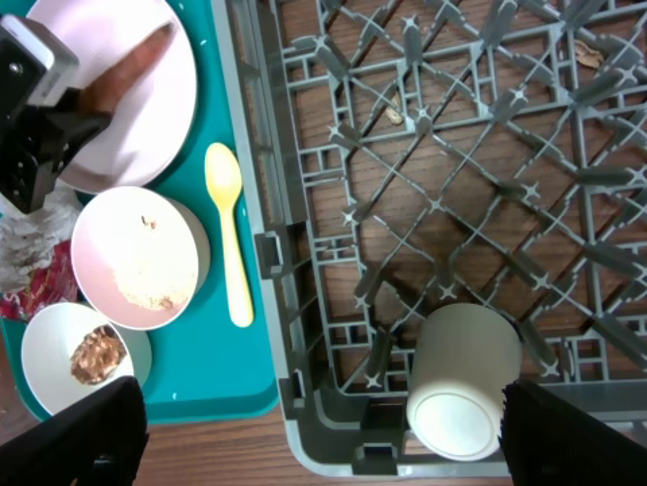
Q1. If you want to line up with the white cup at (468,346), is it a left or a right move?
A1. right

Q2. If you want to line up with the grey rack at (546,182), is it a left or a right move?
A2. right

Q3. How far in the gripper's pointing direction does the grey rack lie beyond the fingertips (meters)? Leave out the unit.
A3. 0.234

Q4. If the end effector travels 0.088 meters straight along where it's pointed, does it stop short of the white cup at (468,346)? (yes/no)
A4. yes

